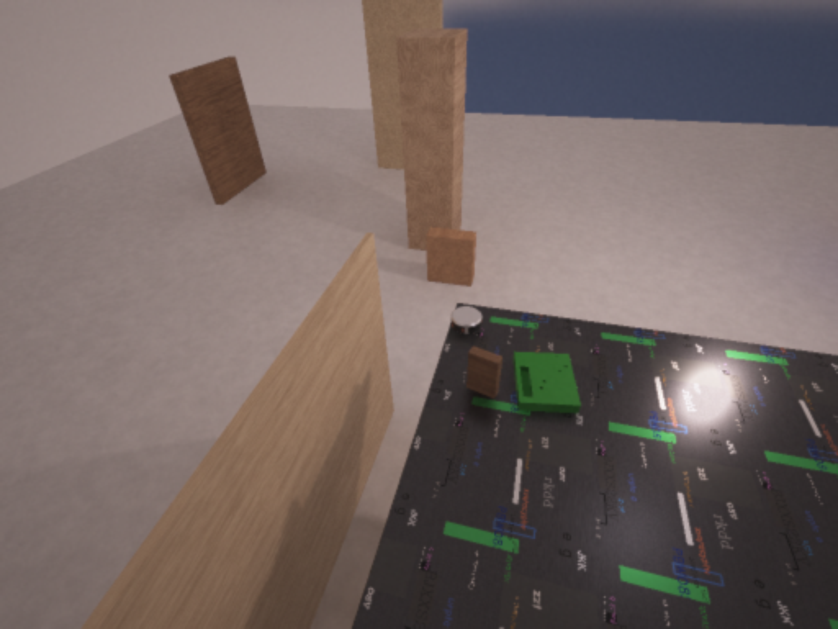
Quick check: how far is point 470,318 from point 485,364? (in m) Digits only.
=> 0.242
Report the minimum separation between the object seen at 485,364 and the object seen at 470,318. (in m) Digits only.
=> 0.164
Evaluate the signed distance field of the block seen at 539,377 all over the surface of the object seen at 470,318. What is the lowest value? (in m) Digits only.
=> 0.132
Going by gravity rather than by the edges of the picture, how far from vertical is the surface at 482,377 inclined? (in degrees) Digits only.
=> 0
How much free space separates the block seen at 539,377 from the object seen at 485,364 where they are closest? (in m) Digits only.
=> 0.042
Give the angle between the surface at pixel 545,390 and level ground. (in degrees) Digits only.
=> 0
